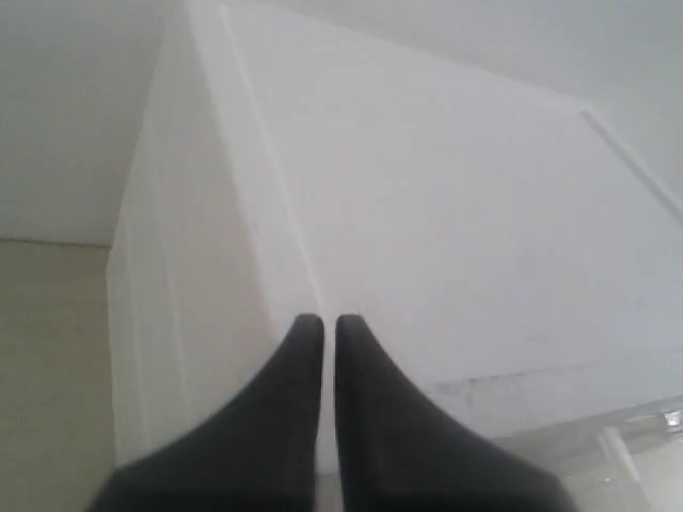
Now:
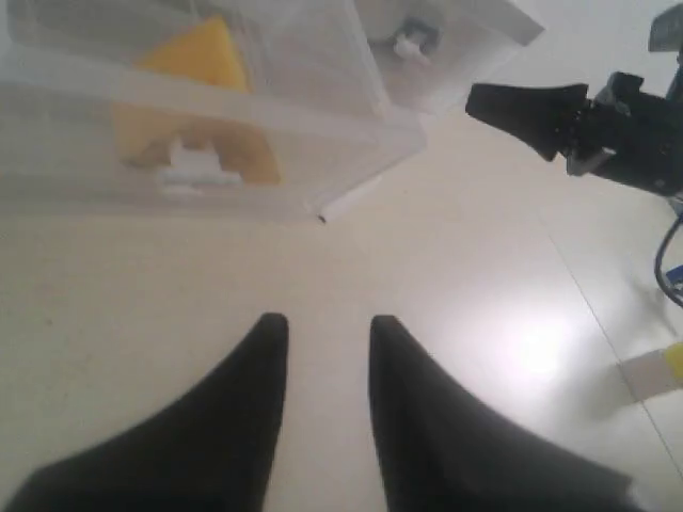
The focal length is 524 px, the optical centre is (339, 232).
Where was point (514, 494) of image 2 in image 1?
on the gripper
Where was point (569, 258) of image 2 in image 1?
out of view
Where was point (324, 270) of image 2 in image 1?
out of view
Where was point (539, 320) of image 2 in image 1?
out of view
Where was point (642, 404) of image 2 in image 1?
out of view
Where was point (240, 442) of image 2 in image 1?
on the gripper
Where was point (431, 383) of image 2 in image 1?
on the gripper
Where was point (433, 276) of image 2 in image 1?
out of view
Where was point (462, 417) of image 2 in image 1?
on the gripper
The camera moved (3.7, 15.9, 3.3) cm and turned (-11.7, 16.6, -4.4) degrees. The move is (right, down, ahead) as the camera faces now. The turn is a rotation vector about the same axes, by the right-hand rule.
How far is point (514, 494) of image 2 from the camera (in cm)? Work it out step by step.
Match in image 1: it moves with the camera, so can't triangulate
Depth by eye ≈ 5.2 cm
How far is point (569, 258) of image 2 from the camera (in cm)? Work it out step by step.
Match in image 1: out of view, so can't triangulate
Depth by eye ≈ 84.6 cm
